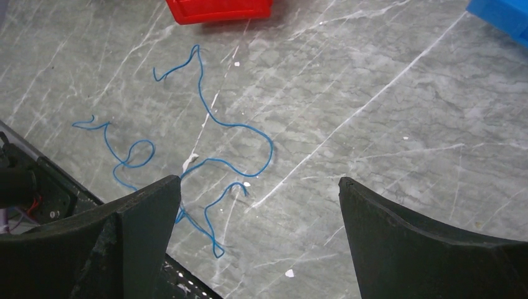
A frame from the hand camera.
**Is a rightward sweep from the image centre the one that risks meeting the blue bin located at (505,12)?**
Yes.

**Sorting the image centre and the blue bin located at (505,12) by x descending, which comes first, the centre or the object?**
The object.

